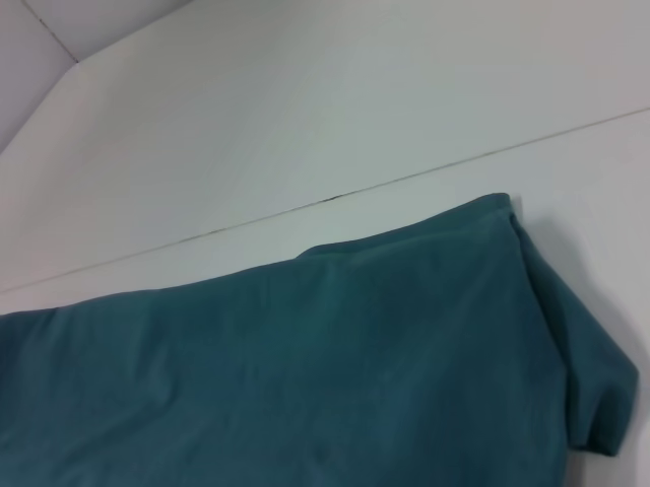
how much behind the spot at pixel [355, 365] is the spot at pixel [33, 124]
Tell me briefly.
Depth difference is 0.705 metres.
Work out whether the spot at pixel [182, 208] or the spot at pixel [334, 372] is the more distant one. Tell me briefly.
The spot at pixel [182, 208] is further.
The spot at pixel [419, 24] nearer to the lens than the spot at pixel [485, 431]? Reply YES or NO.
NO
Tell me how far into the scene the spot at pixel [185, 379] sits, measured from the camera. Tell me briefly.
Roughly 0.380 metres from the viewpoint.
